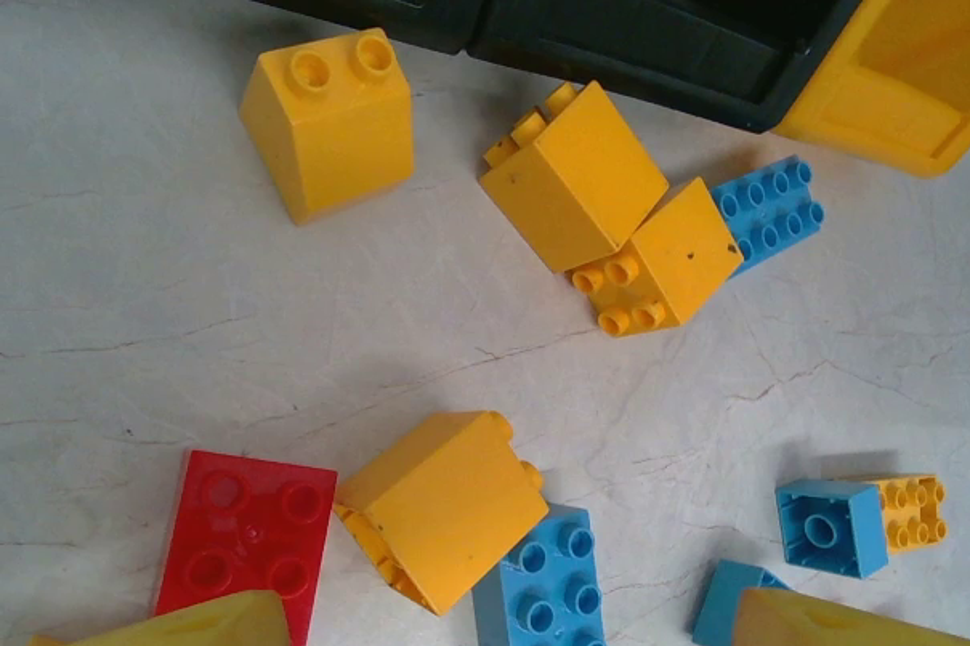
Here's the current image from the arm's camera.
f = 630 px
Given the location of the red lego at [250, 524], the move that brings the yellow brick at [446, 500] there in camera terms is 4.1 cm left, 0.3 cm down and 1.2 cm back.
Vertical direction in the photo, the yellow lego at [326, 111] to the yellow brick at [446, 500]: down.
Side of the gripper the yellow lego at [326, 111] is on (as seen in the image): left
